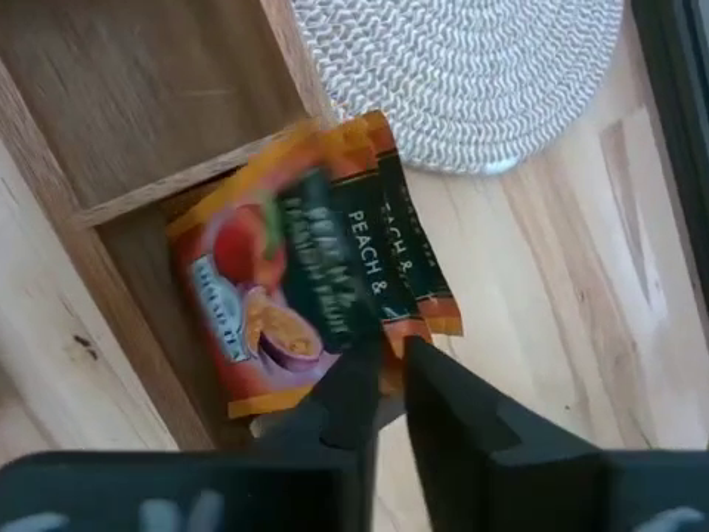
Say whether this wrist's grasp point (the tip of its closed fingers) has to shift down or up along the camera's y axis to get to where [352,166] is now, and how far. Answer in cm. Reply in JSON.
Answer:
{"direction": "up", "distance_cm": 4.5}

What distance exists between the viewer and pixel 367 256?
0.130 metres

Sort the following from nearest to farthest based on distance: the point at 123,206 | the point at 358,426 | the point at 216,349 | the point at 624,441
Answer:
the point at 358,426 → the point at 123,206 → the point at 216,349 → the point at 624,441

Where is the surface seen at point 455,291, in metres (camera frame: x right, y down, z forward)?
(0.047, 0.012, 0.223)

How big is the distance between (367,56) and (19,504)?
0.601ft

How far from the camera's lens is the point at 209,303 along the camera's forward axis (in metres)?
0.137

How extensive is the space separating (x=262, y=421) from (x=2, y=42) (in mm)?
135

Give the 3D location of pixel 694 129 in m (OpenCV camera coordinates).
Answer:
(0.185, -0.074, 0.262)

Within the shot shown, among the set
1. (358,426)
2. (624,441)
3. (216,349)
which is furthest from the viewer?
(624,441)

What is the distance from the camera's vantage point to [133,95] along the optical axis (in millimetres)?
153

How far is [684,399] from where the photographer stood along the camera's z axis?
308 mm

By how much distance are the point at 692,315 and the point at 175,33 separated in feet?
1.063

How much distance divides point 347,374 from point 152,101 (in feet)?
0.398

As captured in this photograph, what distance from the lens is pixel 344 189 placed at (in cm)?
12.6

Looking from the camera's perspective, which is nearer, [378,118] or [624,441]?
[378,118]

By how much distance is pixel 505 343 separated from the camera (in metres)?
0.238

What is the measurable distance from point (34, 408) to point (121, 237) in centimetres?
6.3

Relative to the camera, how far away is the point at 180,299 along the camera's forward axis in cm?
16.3

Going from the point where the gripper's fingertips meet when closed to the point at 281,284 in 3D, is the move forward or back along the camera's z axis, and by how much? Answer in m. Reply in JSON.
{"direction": "forward", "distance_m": 0.023}

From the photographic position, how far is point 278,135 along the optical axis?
0.131 m

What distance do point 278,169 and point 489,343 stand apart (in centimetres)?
15.1

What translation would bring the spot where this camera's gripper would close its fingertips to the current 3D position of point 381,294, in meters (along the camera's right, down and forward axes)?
(-0.001, -0.011, 0.023)

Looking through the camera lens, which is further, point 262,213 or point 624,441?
point 624,441

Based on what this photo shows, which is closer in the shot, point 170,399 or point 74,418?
point 170,399

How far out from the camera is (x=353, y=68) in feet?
0.603

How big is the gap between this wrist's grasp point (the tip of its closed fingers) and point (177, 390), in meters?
0.059

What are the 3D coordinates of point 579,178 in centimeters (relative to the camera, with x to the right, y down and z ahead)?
(11.6, -4.5, 24.9)
